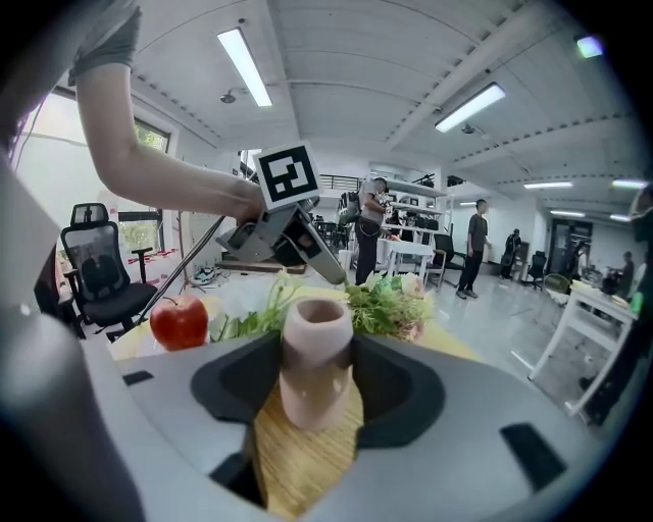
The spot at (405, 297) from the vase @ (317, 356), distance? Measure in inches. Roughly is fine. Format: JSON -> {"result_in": 6}
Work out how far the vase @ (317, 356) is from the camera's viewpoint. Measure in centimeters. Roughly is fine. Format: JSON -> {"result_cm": 8}
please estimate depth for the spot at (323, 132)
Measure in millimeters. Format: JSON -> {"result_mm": 2539}
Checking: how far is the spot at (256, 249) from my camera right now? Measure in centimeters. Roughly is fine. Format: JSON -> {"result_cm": 19}
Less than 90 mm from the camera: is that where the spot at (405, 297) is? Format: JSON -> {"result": false}
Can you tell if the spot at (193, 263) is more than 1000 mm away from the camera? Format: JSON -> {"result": true}
